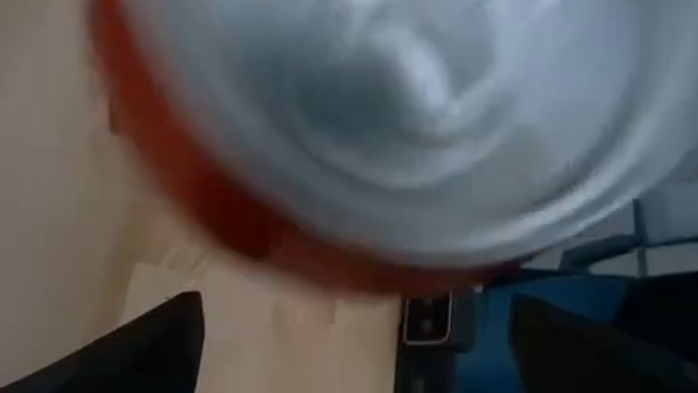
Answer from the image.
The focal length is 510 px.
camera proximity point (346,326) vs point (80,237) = Point (80,237)
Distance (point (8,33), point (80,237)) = 13.0 cm
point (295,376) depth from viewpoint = 32.4 cm
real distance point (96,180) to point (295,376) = 17.4 cm
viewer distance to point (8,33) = 29.5 cm
